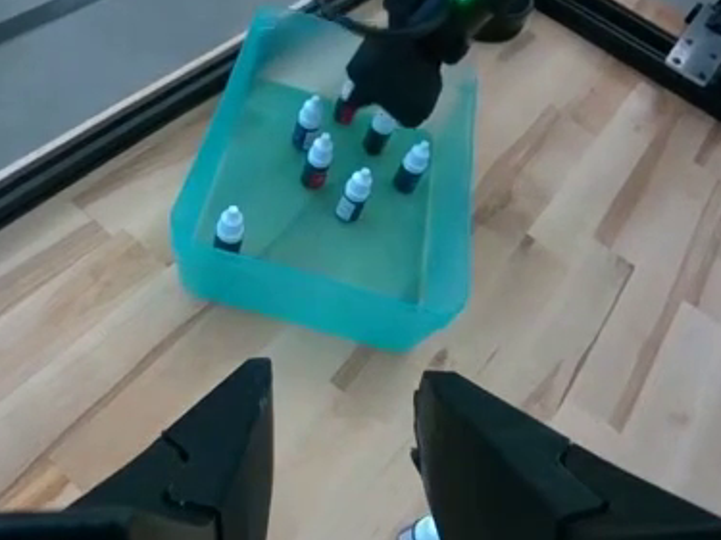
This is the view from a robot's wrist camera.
Tell me the distance from the viewpoint to pixel [197, 6].
171.4 cm.
Is pixel [606, 283] in excess of 81 cm from the lens?
No.
Between pixel [179, 16] and pixel [318, 75], which is nearer the lens?
Pixel [318, 75].
How far does pixel [120, 442] lie from the point of view of this shot?
32.1 cm.
If I drew a straight line from pixel [179, 16] to pixel [606, 283], how long would it be?
155.4 cm.
Please report the distance between the lens and pixel [645, 287].
47.6 cm.
From the camera, how far is pixel [341, 173]?
45.1 cm.
